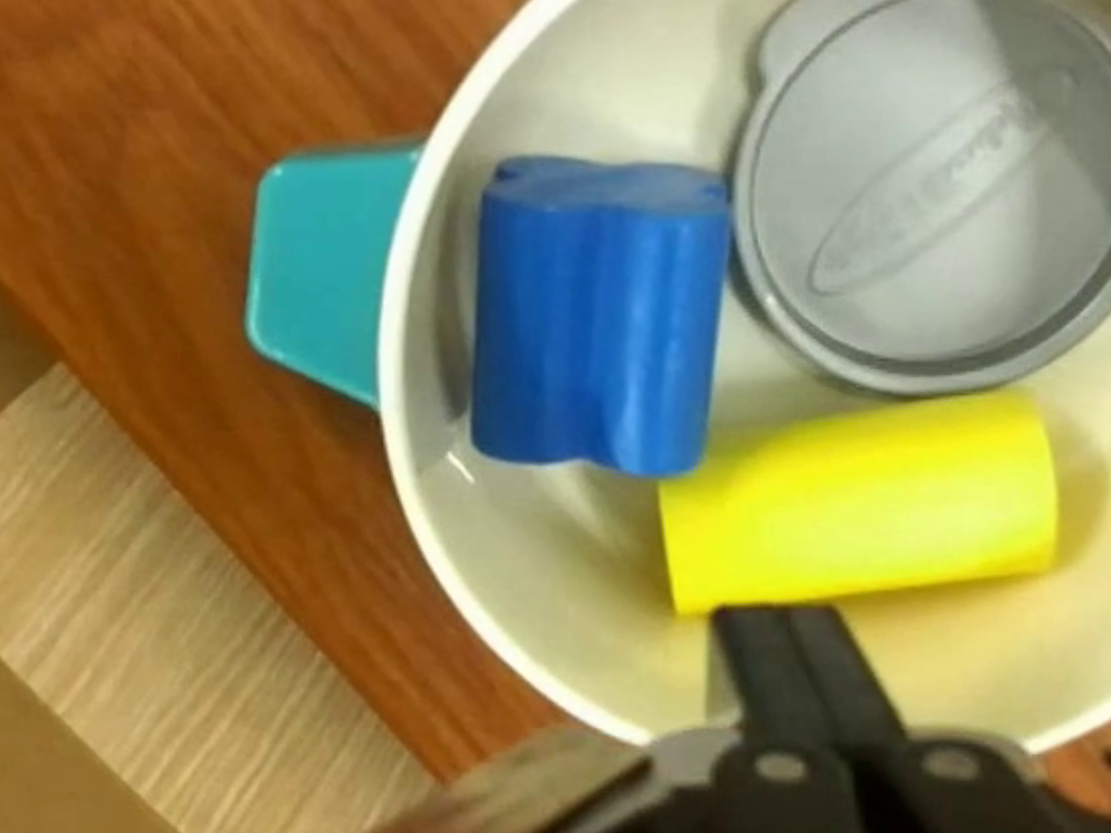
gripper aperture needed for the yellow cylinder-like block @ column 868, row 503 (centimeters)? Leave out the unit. 2.9
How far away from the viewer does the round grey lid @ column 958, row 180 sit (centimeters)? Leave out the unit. 23.5
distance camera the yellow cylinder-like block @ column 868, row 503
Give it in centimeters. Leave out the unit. 23.2
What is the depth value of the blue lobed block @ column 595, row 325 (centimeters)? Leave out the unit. 21.3
